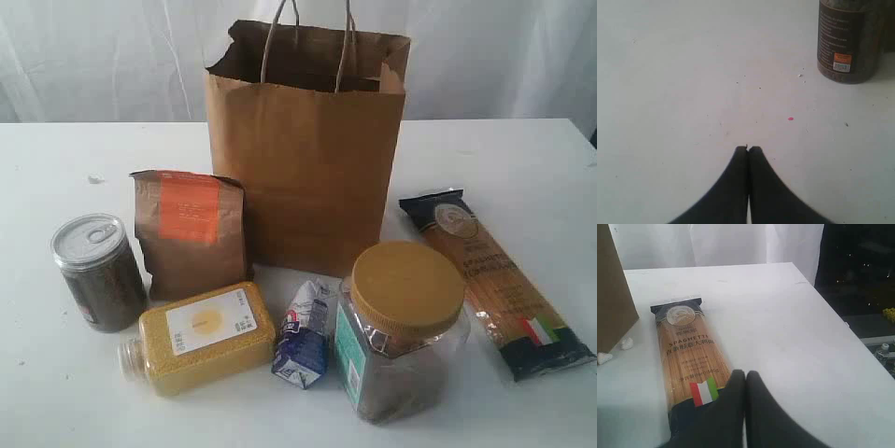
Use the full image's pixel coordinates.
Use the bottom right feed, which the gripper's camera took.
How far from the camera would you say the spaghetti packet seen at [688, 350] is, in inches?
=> Approximately 13.4 inches.
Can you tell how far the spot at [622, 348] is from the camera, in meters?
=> Approximately 0.394 meters.
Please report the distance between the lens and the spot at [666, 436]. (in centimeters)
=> Approximately 26.8 centimeters.
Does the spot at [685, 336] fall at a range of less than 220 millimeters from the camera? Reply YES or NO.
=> NO.
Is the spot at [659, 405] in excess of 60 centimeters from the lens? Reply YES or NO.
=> NO.
